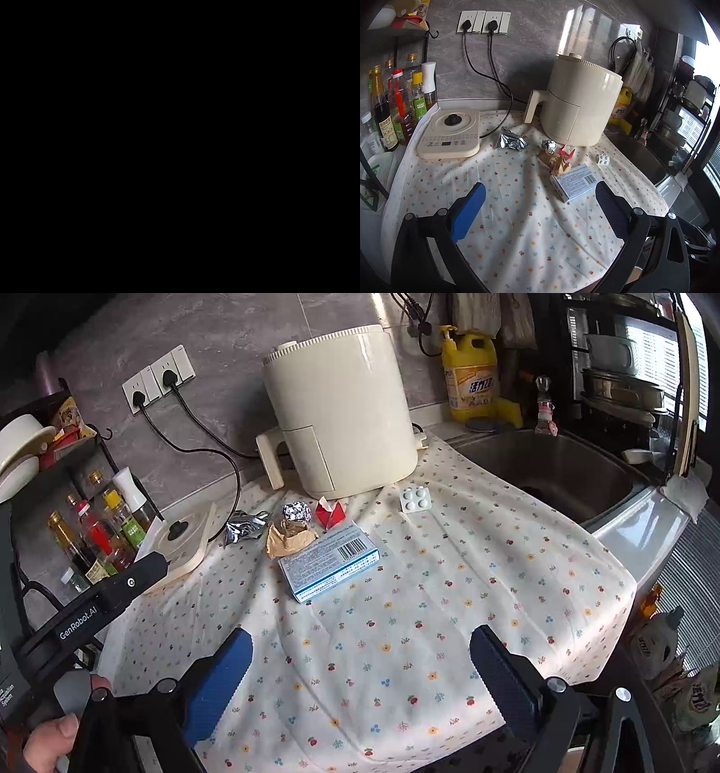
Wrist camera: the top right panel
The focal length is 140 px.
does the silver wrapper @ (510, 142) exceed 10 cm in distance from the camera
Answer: yes
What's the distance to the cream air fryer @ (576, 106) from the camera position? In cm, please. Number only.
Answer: 34.4
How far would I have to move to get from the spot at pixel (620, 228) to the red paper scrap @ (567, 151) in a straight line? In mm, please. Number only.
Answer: 341
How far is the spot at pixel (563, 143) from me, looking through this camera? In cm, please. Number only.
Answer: 41.3
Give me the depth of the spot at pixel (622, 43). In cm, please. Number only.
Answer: 46.2
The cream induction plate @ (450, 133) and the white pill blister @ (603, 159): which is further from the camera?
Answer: white pill blister
